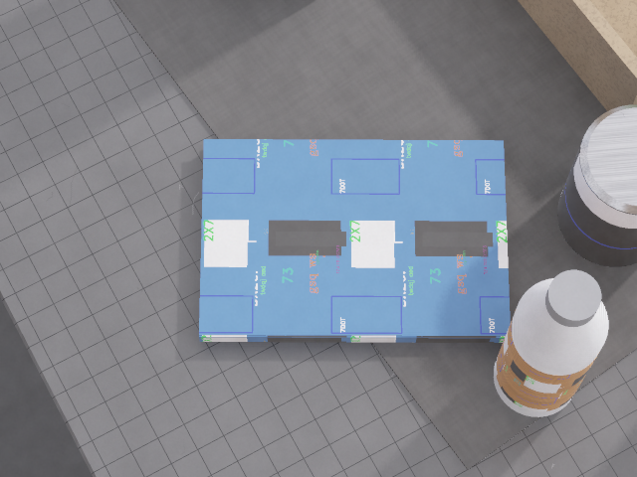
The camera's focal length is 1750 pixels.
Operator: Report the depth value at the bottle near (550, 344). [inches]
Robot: 39.8 inches or so.
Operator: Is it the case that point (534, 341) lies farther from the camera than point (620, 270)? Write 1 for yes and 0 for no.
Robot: 0
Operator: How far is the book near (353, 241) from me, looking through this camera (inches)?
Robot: Close to 45.9 inches.
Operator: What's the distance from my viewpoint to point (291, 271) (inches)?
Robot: Depth: 45.6 inches.
